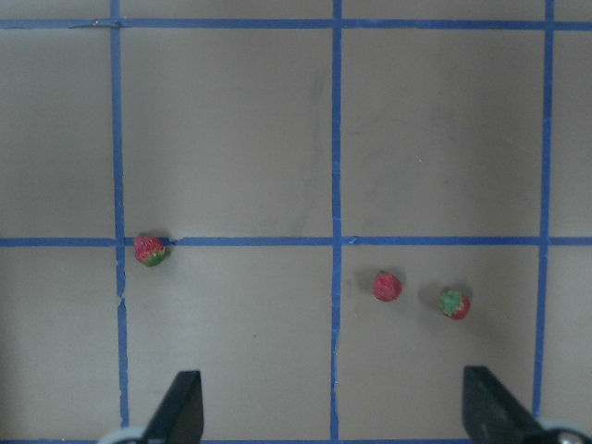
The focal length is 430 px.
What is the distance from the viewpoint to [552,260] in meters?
0.490

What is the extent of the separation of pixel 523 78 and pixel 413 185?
0.168m

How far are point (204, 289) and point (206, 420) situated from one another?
0.155m

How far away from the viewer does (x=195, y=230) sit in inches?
18.95

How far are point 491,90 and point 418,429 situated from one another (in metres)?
0.397

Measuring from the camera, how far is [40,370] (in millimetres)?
489

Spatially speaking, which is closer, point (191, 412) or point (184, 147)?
point (191, 412)

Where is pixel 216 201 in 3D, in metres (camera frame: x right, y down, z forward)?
(-0.090, -0.025, 0.479)

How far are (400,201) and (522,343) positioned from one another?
219 millimetres

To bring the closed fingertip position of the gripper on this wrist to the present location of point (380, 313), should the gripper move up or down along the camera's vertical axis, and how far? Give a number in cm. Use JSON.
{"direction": "down", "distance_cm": 4.5}

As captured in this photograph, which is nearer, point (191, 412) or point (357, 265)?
point (191, 412)

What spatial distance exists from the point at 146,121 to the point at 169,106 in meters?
0.030

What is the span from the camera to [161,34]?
18.28 inches

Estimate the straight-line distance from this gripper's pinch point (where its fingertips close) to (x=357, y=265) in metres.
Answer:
0.332

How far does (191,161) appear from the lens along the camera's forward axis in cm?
47.5

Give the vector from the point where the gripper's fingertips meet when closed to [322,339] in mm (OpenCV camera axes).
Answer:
(17, 76, 332)

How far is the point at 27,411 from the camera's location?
493 millimetres

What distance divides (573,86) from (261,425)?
52.1cm

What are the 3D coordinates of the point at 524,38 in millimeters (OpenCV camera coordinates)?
(250, -204, 470)

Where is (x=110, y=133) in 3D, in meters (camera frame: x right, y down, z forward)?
(-0.205, -0.099, 0.471)

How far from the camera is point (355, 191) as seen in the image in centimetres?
48.1

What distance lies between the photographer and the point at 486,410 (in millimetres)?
128

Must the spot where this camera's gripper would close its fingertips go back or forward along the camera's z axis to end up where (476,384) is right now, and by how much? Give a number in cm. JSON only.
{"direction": "back", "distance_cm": 2.7}

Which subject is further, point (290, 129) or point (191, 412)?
point (290, 129)

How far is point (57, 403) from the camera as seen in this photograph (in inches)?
19.39
